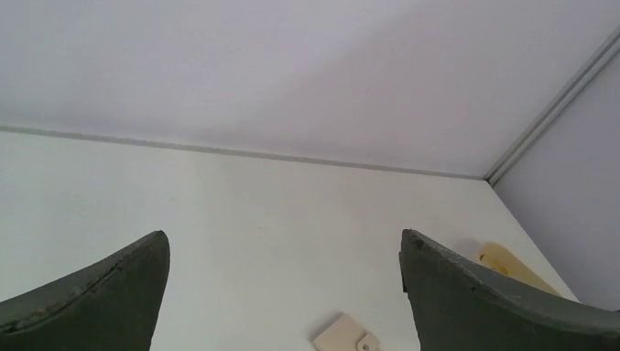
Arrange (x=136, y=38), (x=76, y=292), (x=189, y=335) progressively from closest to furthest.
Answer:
(x=76, y=292), (x=189, y=335), (x=136, y=38)

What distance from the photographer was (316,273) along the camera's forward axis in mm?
615

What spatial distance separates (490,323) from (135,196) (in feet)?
1.938

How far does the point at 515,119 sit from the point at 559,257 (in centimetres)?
32.7

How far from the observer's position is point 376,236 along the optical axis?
0.728 m

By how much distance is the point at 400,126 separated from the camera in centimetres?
83.9

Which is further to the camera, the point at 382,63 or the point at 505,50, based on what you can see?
the point at 505,50

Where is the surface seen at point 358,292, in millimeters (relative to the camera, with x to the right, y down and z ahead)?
(76, 185, 618)

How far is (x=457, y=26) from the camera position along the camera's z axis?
27.69 inches

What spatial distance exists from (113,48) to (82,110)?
0.124m

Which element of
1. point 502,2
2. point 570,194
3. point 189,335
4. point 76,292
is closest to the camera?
point 76,292

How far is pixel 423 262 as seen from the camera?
0.414ft

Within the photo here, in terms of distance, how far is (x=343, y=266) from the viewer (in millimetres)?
647

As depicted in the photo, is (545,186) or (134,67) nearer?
(134,67)

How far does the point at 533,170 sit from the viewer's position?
0.990 meters

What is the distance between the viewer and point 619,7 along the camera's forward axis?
0.789 meters

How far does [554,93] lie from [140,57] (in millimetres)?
867

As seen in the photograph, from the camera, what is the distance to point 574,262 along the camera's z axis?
0.882 meters

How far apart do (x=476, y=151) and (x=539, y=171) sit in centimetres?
15.5

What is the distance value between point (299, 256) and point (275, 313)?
114mm

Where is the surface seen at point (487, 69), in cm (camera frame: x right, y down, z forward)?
(34.7, -20.7, 79.8)

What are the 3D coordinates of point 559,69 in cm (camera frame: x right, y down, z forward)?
(52.1, -22.2, 86.1)
